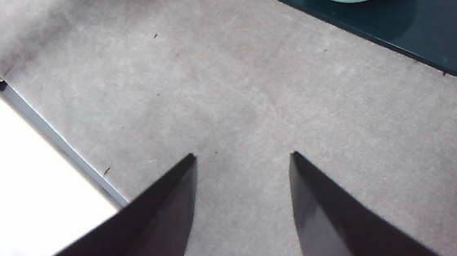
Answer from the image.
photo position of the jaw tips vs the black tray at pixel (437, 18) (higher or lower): Lower.
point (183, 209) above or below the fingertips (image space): Below.
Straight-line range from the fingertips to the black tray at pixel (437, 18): 0.287 m.
